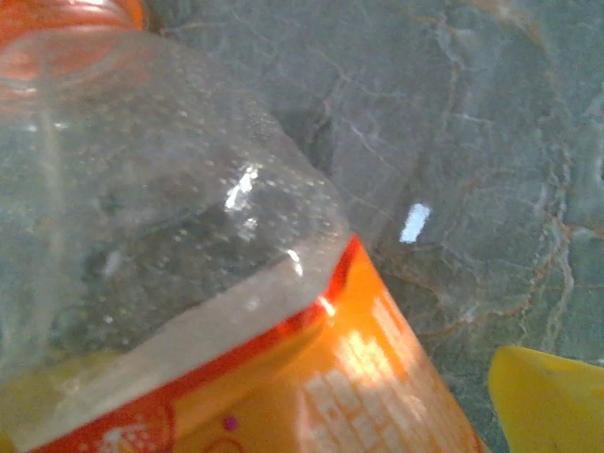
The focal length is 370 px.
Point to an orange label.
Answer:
[274,377]

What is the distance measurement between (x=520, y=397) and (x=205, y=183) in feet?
0.272

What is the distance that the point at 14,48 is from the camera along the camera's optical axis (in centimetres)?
7.0

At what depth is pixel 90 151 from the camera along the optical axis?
2.78 inches

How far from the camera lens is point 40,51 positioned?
70 mm

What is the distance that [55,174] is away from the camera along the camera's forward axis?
0.233ft

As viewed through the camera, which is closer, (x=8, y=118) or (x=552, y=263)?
(x=8, y=118)

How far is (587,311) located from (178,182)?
111mm

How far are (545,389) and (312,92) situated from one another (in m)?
0.079

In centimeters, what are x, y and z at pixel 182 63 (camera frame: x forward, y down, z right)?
(7.8, -3.4, -2.6)

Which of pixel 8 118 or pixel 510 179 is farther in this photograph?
pixel 510 179

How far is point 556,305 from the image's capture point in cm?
9.9

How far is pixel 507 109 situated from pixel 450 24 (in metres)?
0.025

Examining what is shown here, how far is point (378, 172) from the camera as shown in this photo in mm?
89

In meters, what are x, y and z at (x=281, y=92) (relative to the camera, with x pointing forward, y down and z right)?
(0.083, -0.030, -0.005)

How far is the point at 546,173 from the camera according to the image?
93 mm

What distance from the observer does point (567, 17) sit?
86 millimetres
